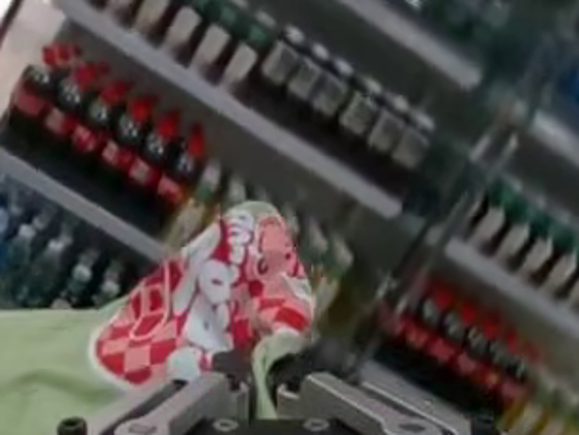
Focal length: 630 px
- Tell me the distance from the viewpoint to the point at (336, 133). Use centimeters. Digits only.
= 144.8
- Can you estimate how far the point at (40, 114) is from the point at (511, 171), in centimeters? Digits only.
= 122.1
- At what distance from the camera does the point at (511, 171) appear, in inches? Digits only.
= 69.1
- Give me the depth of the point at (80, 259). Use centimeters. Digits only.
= 143.5
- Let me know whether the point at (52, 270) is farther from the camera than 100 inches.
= No.
